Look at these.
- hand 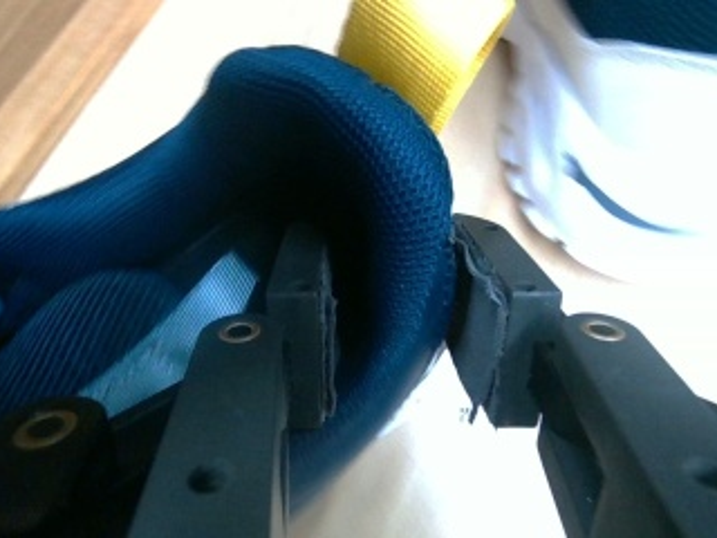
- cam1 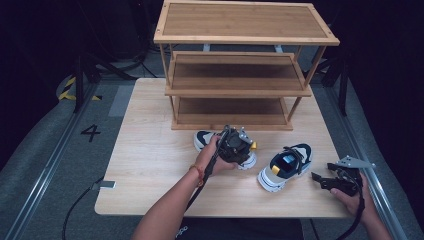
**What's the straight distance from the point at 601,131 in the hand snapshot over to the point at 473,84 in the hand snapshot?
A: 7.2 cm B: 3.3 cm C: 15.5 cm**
A

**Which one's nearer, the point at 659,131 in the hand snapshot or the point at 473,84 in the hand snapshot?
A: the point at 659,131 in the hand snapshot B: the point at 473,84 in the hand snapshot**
A

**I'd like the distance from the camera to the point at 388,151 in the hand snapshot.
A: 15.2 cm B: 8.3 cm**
B

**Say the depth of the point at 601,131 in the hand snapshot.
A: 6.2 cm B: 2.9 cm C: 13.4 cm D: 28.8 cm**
C

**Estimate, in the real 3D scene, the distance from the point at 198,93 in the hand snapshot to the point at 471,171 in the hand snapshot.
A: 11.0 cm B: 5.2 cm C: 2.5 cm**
A

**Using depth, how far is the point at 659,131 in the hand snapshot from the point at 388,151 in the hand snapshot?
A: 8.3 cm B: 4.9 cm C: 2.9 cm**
A

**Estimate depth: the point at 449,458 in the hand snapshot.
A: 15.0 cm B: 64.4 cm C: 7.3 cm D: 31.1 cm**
A

